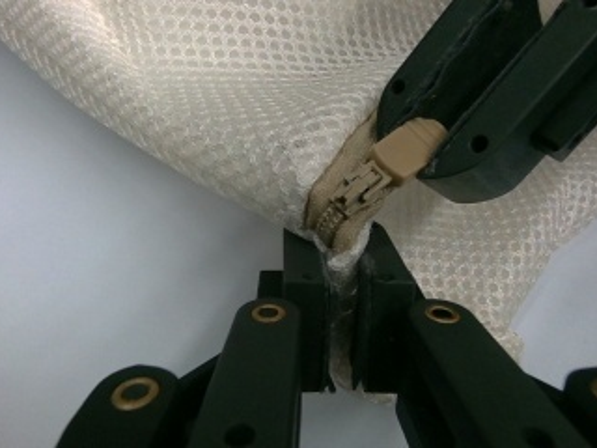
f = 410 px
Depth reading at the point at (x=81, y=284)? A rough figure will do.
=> The distance from the camera to the point at (x=81, y=284) is 0.13 m.
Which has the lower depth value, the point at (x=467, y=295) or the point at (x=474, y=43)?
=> Between the point at (x=467, y=295) and the point at (x=474, y=43), the one closer to the camera is the point at (x=474, y=43).
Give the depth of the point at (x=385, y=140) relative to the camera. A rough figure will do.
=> Seen from the camera, the point at (x=385, y=140) lies at a depth of 0.07 m.
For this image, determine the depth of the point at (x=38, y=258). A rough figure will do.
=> The depth of the point at (x=38, y=258) is 0.14 m.
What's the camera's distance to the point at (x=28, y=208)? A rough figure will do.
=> Along the camera's viewing axis, the point at (x=28, y=208) is 0.15 m out.
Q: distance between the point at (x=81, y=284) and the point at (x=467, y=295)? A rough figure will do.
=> The distance of the point at (x=81, y=284) from the point at (x=467, y=295) is about 0.12 m.
